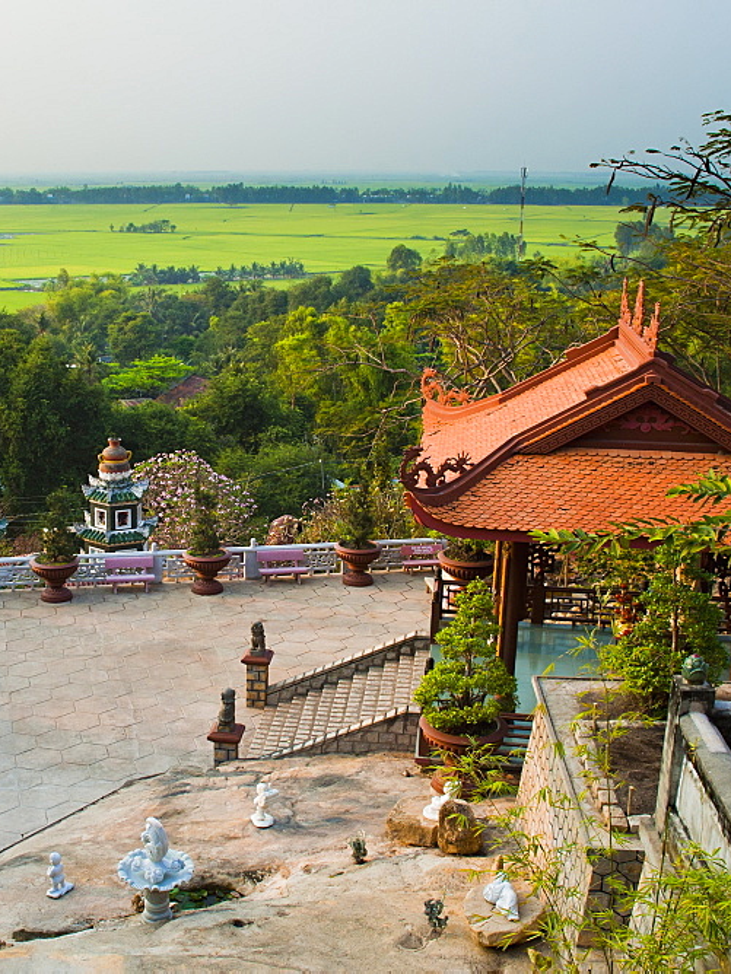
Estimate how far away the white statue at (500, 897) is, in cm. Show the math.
Edge pixels: (487, 883), (519, 919)
Actual size ≈ 34.4 cm
Size in the image = sqrt((519 - 487)^2 + (919 - 883)^2) = 48 px
Focal length ≈ 1090 px
Depth = focal length * actual size / size in the image = 1090 * 34.4 / 48 = 781.2 cm
